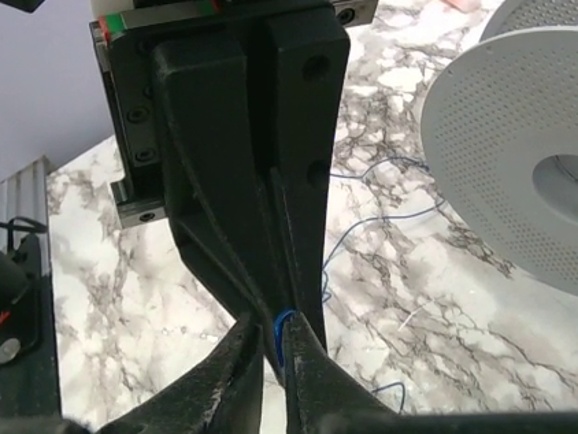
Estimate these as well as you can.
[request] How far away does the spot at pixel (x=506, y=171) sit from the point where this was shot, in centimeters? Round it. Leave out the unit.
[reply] 31
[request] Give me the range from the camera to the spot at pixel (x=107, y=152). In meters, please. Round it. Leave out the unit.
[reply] 0.77
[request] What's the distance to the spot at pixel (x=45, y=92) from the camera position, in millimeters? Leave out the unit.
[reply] 787
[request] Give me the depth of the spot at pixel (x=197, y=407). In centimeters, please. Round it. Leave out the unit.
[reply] 8
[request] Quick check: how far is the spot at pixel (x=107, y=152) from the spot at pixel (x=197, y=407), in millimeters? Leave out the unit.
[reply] 737
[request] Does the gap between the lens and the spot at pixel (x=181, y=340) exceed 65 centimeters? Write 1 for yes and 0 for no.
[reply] 0
